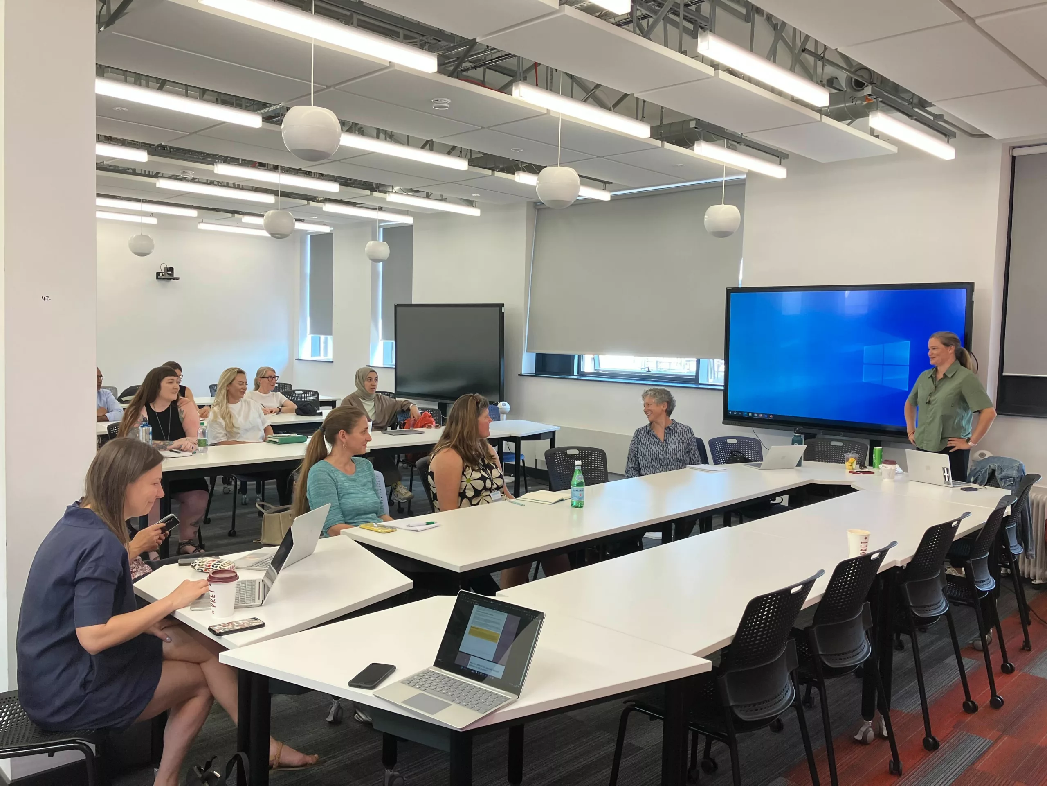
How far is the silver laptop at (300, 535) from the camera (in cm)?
288.7
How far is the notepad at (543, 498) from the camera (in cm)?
435.5
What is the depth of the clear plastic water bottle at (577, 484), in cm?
412.1
